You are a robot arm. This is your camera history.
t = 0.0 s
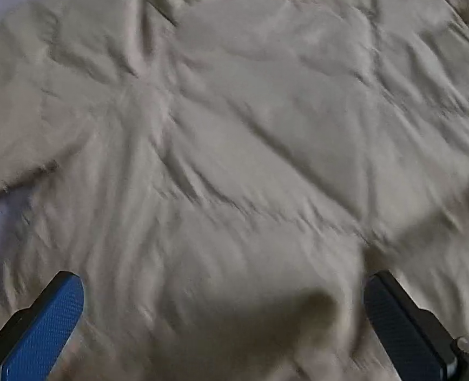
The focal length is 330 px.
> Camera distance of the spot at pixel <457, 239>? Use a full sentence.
From where the picture was taken, the spot at pixel <457, 239> is about 11 cm away.
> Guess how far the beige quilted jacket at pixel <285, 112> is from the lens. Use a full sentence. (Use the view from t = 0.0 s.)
The z-distance from the camera to the beige quilted jacket at pixel <285, 112> is 14 cm.
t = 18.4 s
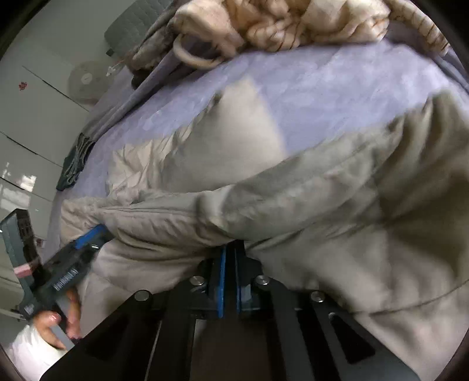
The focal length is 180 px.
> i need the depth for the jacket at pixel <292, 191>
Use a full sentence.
Looking through the camera, the jacket at pixel <292, 191> is about 9 cm away.
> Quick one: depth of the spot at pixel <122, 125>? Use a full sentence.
The scene depth at the spot at pixel <122, 125> is 41 cm.
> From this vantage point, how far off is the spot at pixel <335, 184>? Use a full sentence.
The camera sees the spot at pixel <335, 184> at a depth of 9 cm.
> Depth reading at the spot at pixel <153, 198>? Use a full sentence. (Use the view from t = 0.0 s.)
Relative to the camera, the spot at pixel <153, 198> sits at a depth of 14 cm.
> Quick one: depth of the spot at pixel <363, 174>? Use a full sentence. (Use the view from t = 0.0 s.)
The camera sees the spot at pixel <363, 174> at a depth of 13 cm.
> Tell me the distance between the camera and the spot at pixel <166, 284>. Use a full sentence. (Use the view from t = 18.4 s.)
The distance between the lens and the spot at pixel <166, 284> is 12 cm.
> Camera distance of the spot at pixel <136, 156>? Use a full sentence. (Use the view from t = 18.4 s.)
The spot at pixel <136, 156> lies at roughly 22 cm from the camera.
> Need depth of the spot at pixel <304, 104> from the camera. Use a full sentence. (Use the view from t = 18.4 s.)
The distance between the lens and the spot at pixel <304, 104> is 15 cm.
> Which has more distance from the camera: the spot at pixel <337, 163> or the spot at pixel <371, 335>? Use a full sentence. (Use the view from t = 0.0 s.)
Of the spot at pixel <371, 335> and the spot at pixel <337, 163>, the one farther from the camera is the spot at pixel <337, 163>.
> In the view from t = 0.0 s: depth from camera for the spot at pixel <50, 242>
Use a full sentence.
Seen from the camera, the spot at pixel <50, 242> lies at a depth of 15 cm.
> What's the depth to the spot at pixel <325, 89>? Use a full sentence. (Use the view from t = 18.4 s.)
Looking through the camera, the spot at pixel <325, 89> is about 15 cm away.
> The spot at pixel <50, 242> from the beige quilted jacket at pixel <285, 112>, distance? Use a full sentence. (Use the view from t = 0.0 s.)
The distance of the spot at pixel <50, 242> from the beige quilted jacket at pixel <285, 112> is about 13 cm.
